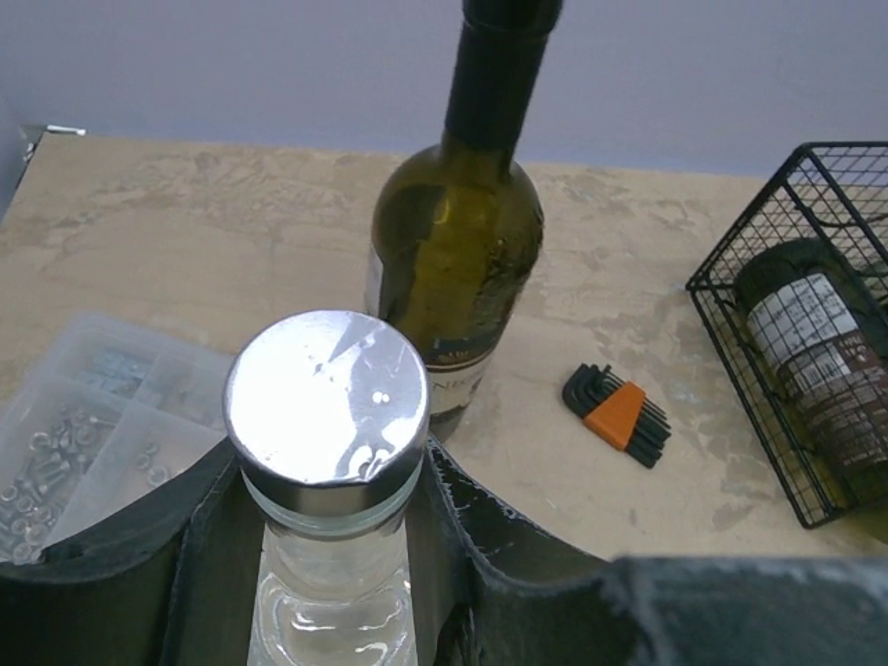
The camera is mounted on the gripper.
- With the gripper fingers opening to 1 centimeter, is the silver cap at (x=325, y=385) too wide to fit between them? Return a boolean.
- true
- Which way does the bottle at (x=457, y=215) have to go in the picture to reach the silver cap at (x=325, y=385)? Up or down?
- down
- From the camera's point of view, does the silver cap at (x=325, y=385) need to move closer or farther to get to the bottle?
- farther
